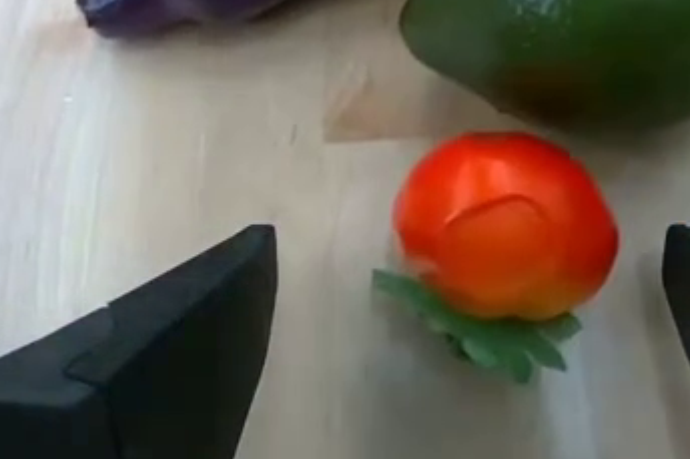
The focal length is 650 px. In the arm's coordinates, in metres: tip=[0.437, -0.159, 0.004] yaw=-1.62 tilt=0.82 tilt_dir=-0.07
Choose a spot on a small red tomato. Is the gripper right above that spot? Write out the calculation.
Small red tomato: at (502, 225)
Spot straight below the gripper: (474, 251)
Error right in the image ≈ 0.001 m
Error up in the image ≈ -0.003 m
Image right, in the arm's axes = (cos(yaw), sin(yaw)) = (cos(-1.62), sin(-1.62)) = (-0.049, -0.999)
Image up, in the arm's axes = (-sin(yaw), cos(yaw)) = (0.999, -0.049)
Move = error right × image right + error up × image up = 0.001 × (-0.049, -0.999) + (-0.003) × (0.999, -0.049) = (-0.003, -0.001) m
Target = tip + move = (0.437, -0.159) + (-0.003, -0.001) = (0.434, -0.160) m
Length of the move = √((-0.003)² + (-0.001)²) = 0.003 m
Lined up (within 0.02 m)? 0.003 < 0.02, so yes
